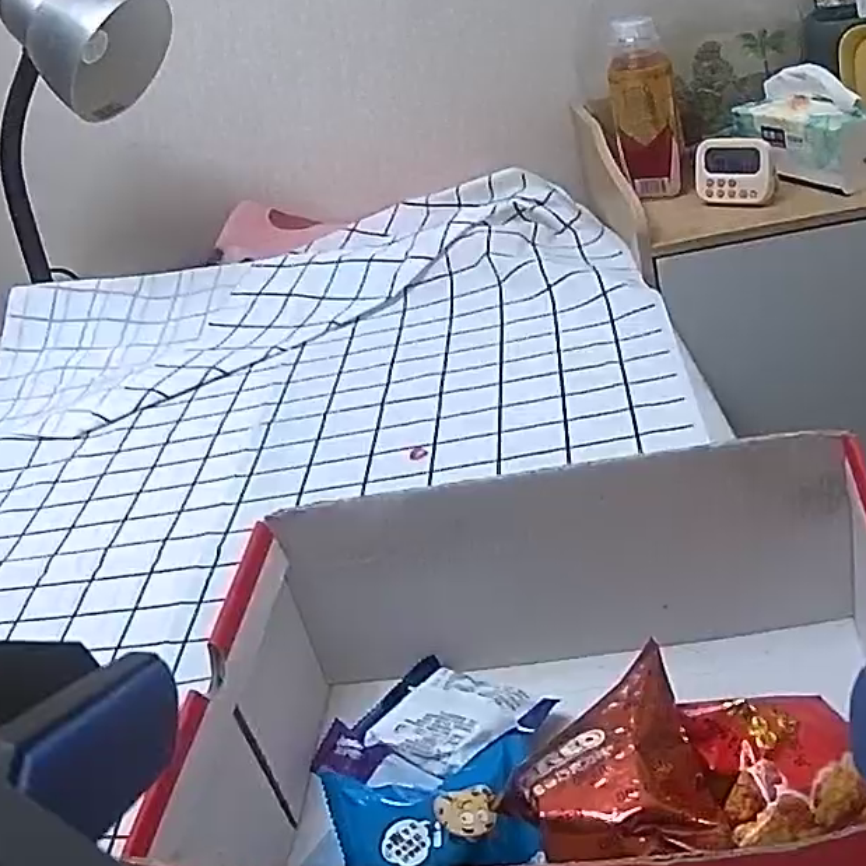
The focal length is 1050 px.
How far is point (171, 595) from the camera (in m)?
0.645
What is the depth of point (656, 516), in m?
0.481
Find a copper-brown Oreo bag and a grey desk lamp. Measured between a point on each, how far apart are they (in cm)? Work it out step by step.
Copper-brown Oreo bag: pixel (621, 785), depth ≈ 31.6 cm
Grey desk lamp: pixel (93, 39), depth ≈ 86.0 cm
Difference across the image ≈ 63.3 cm
Depth difference = 86.0 - 31.6 = 54.4 cm
Total distance = √(difference across the image² + depth difference²) = √(63.3² + 54.4²) = 83.5 cm
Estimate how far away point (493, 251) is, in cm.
102.3
